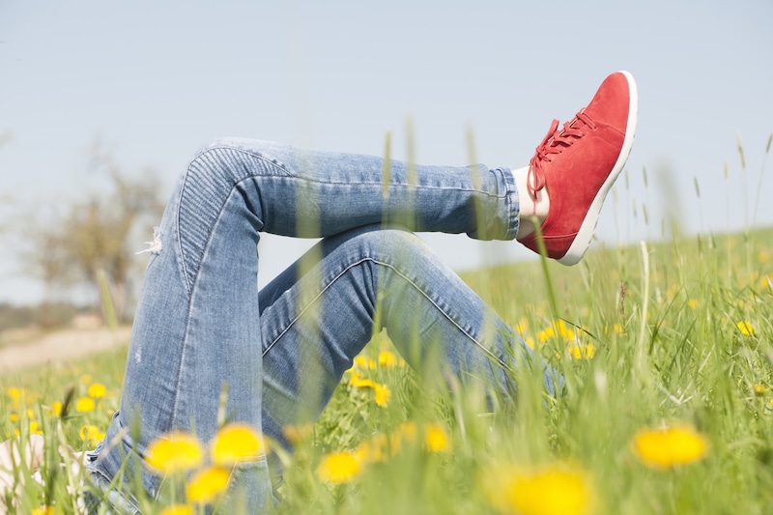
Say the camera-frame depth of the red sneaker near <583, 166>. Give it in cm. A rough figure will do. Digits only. 124
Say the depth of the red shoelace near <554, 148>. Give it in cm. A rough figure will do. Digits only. 126
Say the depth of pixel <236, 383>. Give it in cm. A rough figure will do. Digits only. 105
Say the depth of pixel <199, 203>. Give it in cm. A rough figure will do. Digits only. 108
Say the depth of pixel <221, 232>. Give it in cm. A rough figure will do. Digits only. 108
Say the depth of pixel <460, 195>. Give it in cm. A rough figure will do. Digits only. 113
